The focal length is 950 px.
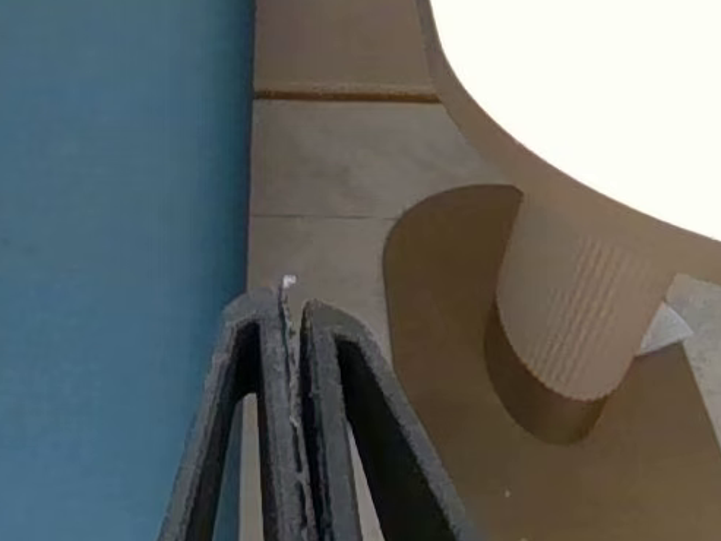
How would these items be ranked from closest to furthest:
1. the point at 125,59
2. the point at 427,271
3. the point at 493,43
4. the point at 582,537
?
the point at 493,43 < the point at 125,59 < the point at 582,537 < the point at 427,271

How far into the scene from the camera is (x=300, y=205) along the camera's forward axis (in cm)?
142.5

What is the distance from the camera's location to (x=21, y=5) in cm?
88.3

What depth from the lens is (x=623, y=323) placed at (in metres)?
0.962

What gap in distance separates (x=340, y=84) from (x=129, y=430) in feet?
3.679

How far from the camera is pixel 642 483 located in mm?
1135

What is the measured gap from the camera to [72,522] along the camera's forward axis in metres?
0.508

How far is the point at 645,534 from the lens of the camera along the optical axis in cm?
108.6

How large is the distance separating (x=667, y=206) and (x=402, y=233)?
101.6cm

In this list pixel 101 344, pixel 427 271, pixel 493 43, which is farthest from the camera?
pixel 427 271

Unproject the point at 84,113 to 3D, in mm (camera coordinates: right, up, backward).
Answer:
(-227, 130, -768)

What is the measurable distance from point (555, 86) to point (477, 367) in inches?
32.65

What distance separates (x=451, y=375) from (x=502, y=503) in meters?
0.190

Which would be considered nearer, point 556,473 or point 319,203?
point 556,473

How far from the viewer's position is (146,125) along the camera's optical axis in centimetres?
76.6

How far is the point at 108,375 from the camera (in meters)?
0.583

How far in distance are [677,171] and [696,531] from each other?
80.8 centimetres

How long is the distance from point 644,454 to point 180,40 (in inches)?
28.09

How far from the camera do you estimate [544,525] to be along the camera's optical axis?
1.079 metres

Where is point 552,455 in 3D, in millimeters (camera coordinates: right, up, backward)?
(218, -218, -1148)

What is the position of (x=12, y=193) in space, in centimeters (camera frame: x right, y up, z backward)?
(-26.3, 5.9, -69.3)

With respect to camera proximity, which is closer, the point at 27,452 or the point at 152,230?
the point at 27,452
